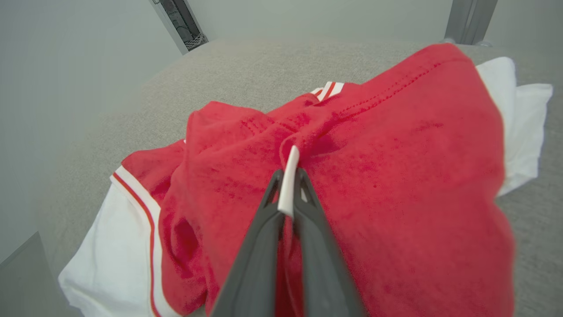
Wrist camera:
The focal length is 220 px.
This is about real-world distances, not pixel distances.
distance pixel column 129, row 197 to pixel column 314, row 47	306 mm
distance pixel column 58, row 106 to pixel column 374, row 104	870 mm
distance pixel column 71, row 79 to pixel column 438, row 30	992 mm
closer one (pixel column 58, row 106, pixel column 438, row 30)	Pixel column 438, row 30
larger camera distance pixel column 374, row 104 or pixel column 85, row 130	Pixel column 85, row 130
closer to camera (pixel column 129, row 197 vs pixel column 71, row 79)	Pixel column 129, row 197
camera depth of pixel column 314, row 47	326 mm
